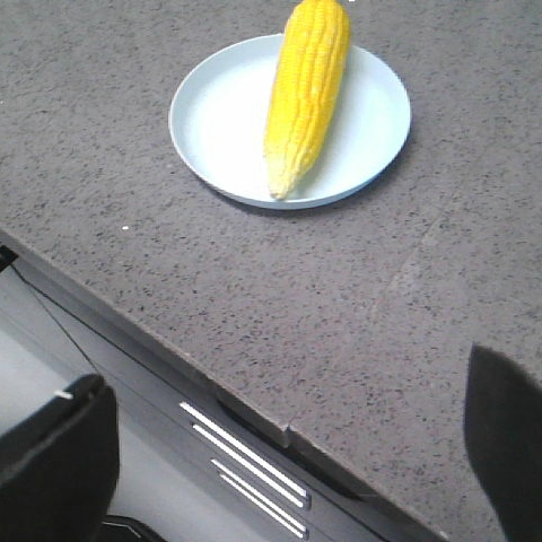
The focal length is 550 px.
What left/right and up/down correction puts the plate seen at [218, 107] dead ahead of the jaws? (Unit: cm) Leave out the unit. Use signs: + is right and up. -6.0, 2.6
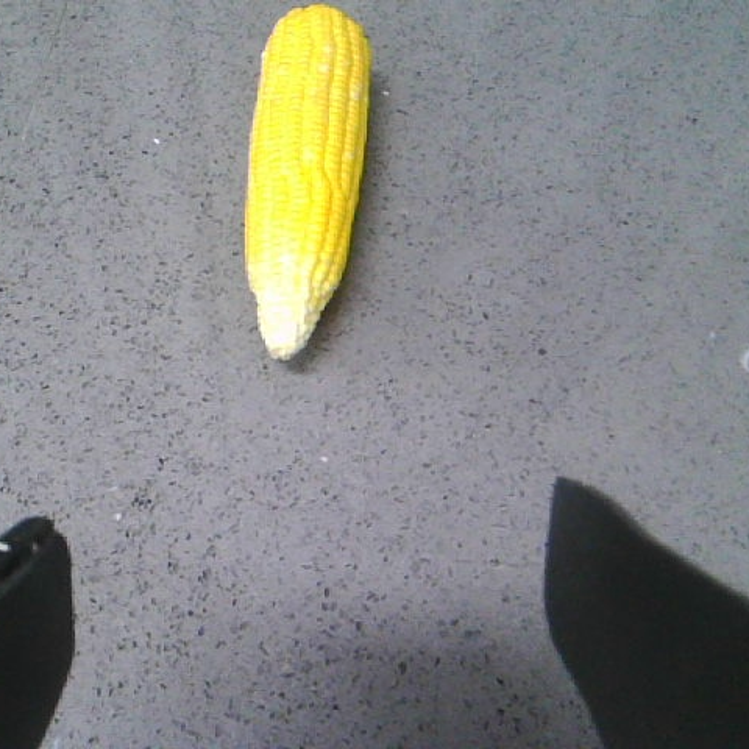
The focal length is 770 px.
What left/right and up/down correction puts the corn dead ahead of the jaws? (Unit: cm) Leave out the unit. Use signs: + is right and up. -0.1, 4.9
